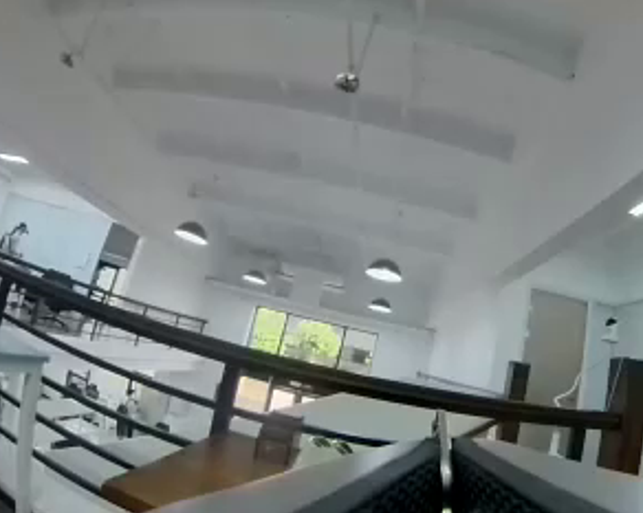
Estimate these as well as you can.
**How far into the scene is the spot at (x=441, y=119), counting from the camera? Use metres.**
3.600m

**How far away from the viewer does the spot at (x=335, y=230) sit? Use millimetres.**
6401mm

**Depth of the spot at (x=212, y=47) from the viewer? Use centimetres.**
378.6cm

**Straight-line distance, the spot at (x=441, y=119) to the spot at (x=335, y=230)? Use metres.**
3.206m

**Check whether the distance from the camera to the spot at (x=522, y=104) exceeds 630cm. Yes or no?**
no

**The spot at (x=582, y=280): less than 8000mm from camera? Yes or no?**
yes

